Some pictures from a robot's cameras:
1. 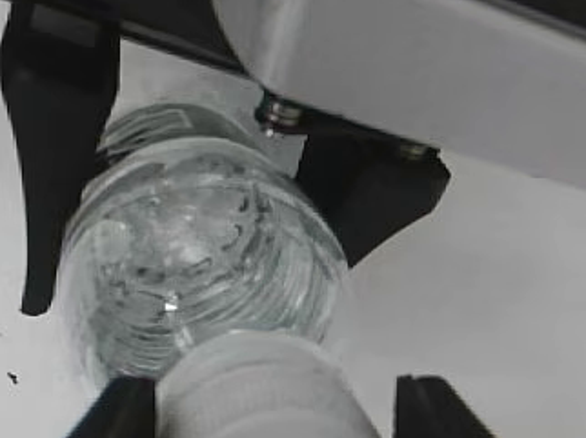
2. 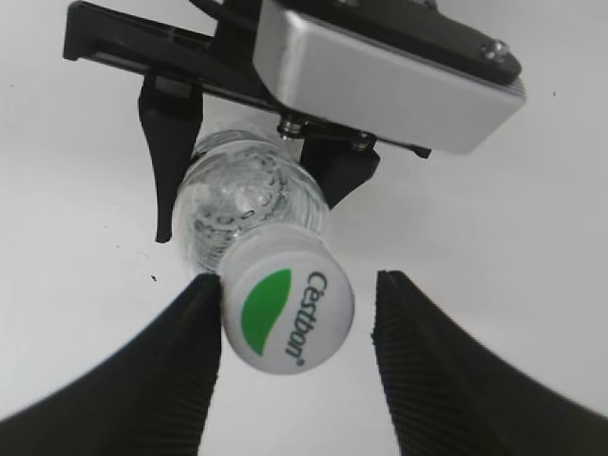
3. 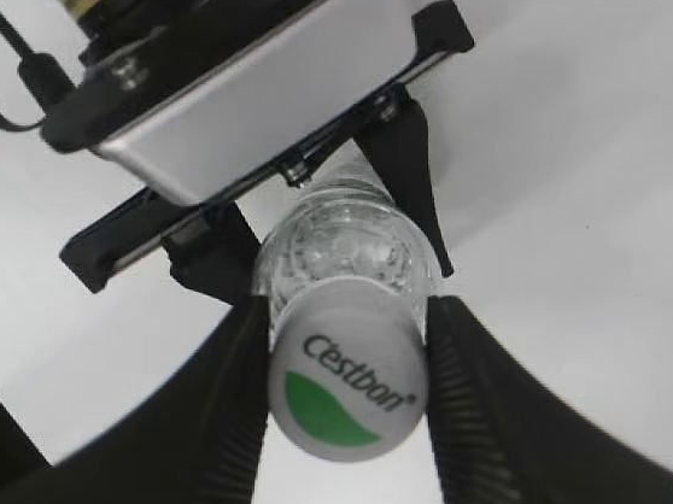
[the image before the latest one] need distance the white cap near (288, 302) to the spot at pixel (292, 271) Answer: 7 mm
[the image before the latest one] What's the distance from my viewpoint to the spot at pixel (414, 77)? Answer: 111 mm
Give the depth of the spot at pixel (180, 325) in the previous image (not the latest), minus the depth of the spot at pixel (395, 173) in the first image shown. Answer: -107 mm
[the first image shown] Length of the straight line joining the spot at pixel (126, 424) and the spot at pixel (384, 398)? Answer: 200 mm
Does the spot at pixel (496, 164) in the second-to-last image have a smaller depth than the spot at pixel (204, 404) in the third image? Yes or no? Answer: no
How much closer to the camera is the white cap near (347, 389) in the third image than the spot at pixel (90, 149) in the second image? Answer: 147 mm
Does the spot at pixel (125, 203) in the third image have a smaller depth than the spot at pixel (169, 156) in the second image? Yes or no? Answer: no
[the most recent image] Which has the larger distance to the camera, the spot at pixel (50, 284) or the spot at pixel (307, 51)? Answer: the spot at pixel (50, 284)
